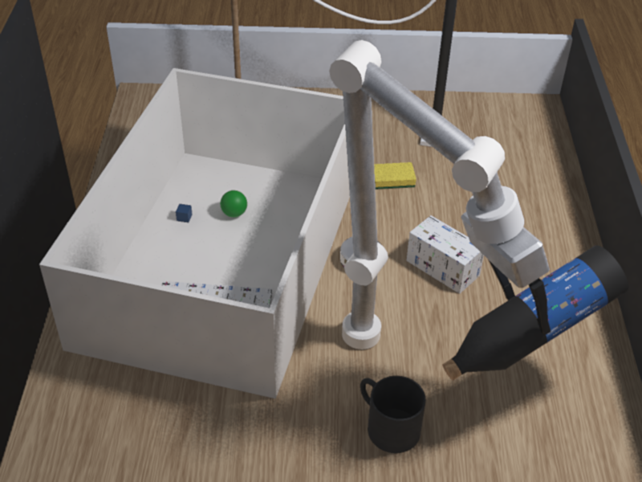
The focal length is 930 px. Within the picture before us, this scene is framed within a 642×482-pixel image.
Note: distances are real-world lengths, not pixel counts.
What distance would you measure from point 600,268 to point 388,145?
78.2cm

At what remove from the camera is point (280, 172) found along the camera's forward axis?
80.33 inches

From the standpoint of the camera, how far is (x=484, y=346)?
55.95 inches

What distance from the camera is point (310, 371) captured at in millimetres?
1648

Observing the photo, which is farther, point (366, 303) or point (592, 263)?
point (366, 303)

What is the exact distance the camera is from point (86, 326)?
63.16 inches

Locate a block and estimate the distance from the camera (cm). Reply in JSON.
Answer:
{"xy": [184, 213], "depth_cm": 190.0}

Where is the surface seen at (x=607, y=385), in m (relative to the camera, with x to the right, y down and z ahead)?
(0.505, 0.254, 1.637)

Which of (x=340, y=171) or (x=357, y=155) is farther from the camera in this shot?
(x=340, y=171)

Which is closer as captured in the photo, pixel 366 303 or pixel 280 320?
pixel 280 320

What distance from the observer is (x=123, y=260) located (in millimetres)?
1835

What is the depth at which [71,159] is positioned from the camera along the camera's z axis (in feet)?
9.97

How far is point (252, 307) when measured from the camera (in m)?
1.46

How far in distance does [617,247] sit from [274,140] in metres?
0.74

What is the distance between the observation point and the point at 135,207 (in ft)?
6.09

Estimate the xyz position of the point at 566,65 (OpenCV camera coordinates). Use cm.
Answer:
(58.8, -41.9, 221.7)

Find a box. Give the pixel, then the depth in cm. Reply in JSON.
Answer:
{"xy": [444, 254], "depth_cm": 176.0}

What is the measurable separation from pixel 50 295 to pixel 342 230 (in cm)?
61.8

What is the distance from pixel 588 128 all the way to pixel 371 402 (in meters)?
0.89
